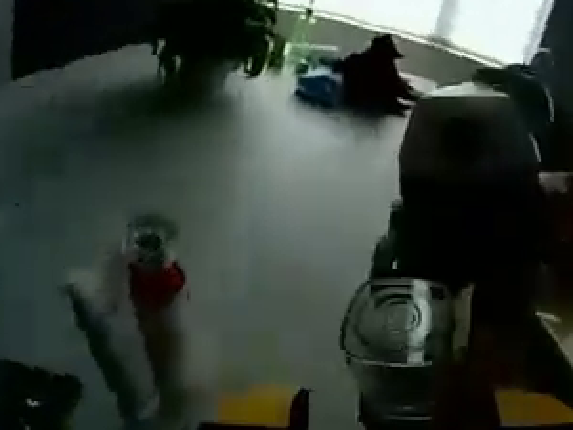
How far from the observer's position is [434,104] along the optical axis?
0.190m

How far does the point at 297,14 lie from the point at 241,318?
223.5 centimetres

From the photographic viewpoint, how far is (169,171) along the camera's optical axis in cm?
67.4

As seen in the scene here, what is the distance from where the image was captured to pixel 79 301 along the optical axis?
20.7 centimetres

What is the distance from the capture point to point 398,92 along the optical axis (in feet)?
3.832

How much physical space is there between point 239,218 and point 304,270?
134mm

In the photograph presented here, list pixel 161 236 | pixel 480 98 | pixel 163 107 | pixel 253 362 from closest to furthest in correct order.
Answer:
pixel 480 98 < pixel 161 236 < pixel 253 362 < pixel 163 107

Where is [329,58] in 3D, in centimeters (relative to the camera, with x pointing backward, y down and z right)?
(-157.5, -64.4, 15.7)

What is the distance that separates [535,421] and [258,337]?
364 millimetres

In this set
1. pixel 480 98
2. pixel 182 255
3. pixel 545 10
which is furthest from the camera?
pixel 545 10

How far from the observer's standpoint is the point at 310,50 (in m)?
1.570

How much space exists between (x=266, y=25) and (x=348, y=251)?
644mm

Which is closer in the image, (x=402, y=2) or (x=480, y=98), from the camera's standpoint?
(x=480, y=98)

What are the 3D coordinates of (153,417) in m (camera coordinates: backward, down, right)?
(-0.315, 0.176, -0.127)

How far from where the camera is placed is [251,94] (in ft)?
3.586

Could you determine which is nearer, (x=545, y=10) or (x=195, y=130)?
(x=195, y=130)

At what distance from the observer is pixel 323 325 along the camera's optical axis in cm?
43.8

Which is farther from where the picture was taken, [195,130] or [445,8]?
[445,8]

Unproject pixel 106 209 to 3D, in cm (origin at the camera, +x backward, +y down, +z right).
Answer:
(-55.9, -0.7, -27.1)

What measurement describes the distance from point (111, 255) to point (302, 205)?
434 millimetres

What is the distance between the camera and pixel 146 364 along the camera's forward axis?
0.286 m

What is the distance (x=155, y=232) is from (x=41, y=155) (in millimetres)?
548

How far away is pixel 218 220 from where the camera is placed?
0.579 m
